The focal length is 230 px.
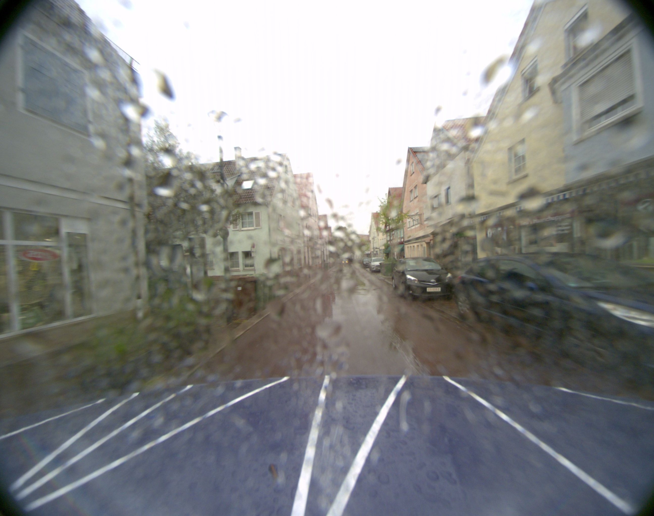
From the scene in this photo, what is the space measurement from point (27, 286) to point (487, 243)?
52.8ft

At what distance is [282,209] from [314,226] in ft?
49.6

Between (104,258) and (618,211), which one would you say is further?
(618,211)

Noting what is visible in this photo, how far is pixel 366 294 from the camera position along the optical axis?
34.4 ft

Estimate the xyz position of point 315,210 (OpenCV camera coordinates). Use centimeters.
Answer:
(-198, -794, 3641)

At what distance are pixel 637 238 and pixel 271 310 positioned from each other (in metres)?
10.9

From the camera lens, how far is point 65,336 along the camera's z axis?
4.48m

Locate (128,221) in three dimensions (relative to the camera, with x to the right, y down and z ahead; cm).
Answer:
(-489, -96, 562)

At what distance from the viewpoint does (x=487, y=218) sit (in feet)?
36.6

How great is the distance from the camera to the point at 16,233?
6.42m

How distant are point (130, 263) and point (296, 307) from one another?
15.7ft

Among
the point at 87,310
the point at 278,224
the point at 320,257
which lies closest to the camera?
the point at 87,310

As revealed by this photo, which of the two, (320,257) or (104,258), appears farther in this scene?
(320,257)

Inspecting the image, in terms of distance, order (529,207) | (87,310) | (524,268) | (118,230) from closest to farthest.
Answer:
(524,268)
(87,310)
(118,230)
(529,207)

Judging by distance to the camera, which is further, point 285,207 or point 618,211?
point 285,207

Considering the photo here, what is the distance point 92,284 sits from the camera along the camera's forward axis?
5.02 m

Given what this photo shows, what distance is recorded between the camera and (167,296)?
966 cm

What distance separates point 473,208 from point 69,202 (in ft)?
54.0

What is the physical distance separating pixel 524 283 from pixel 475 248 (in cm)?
1074

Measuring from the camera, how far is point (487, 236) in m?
12.0

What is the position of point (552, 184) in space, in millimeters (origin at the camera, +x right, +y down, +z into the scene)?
(7881, -2671, 8060)

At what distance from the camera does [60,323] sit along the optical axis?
16.8 feet

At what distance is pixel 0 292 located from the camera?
4.21 m
